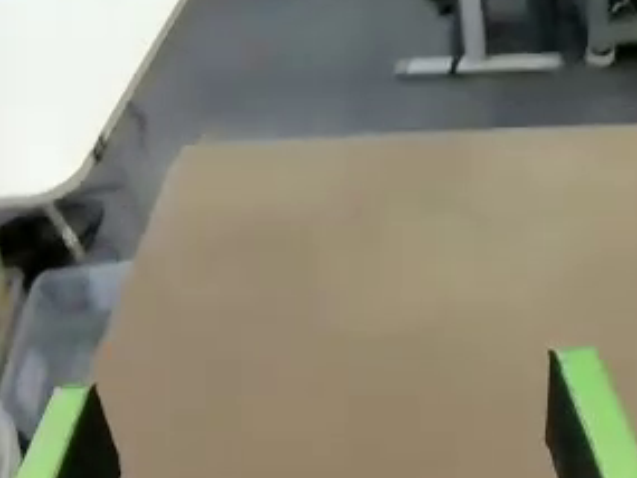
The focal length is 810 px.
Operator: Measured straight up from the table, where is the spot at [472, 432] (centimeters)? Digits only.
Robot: 0.0
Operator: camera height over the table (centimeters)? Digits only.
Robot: 49.1
